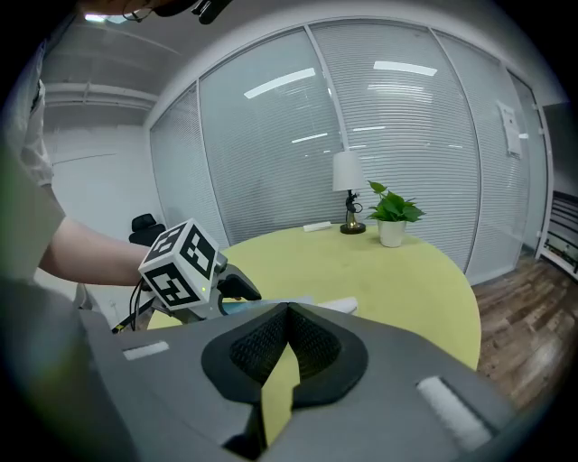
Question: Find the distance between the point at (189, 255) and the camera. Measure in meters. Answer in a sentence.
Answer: Relative to the camera, the point at (189, 255) sits at a depth of 0.115 m.

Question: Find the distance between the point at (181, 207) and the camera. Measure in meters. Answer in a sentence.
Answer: Relative to the camera, the point at (181, 207) sits at a depth of 1.288 m.

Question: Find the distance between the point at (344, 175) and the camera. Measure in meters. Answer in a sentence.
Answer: Relative to the camera, the point at (344, 175) sits at a depth of 0.544 m.

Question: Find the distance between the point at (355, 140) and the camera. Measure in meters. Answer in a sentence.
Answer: Relative to the camera, the point at (355, 140) sits at a depth of 0.687 m.

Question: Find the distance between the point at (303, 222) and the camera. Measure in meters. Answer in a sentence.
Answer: Relative to the camera, the point at (303, 222) sits at a depth of 0.952 m.

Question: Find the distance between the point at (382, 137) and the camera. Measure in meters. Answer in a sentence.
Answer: Relative to the camera, the point at (382, 137) sits at a depth of 0.630 m.

